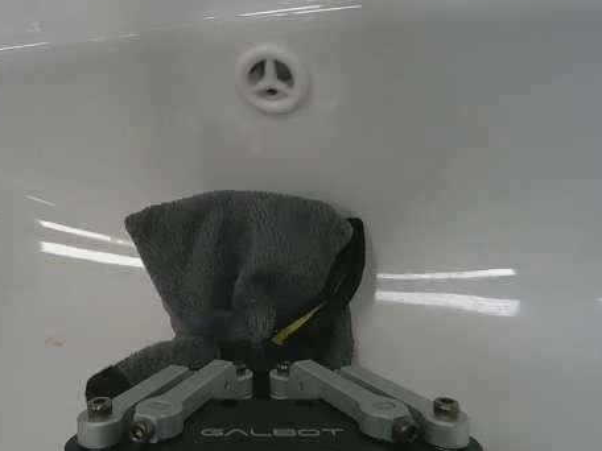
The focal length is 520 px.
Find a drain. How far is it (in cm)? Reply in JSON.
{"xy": [271, 74], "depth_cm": 20.5}
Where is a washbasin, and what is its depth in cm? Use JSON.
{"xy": [468, 57], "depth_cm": 17.6}
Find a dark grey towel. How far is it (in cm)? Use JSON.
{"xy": [233, 259], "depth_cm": 20.4}
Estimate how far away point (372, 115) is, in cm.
20.1
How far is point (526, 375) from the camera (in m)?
0.204
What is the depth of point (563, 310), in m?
0.209
